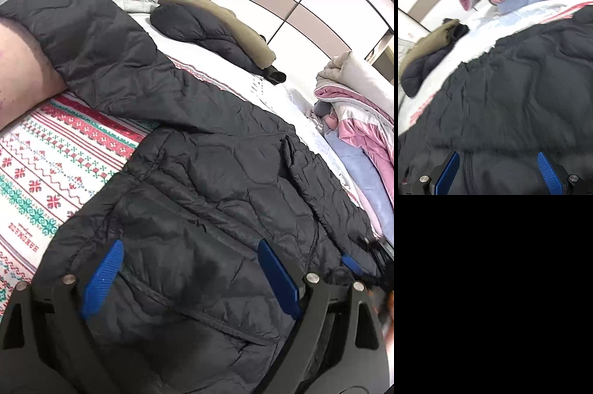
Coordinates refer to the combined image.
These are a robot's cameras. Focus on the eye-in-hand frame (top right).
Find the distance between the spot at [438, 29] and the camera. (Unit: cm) 59.6 centimetres.
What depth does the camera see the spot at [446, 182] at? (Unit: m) 0.066 metres.
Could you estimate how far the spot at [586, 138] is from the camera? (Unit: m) 0.079 metres.
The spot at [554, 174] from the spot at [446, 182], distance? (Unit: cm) 7.1 centimetres.
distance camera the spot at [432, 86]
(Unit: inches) 19.5 inches.
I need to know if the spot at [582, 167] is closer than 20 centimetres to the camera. Yes.
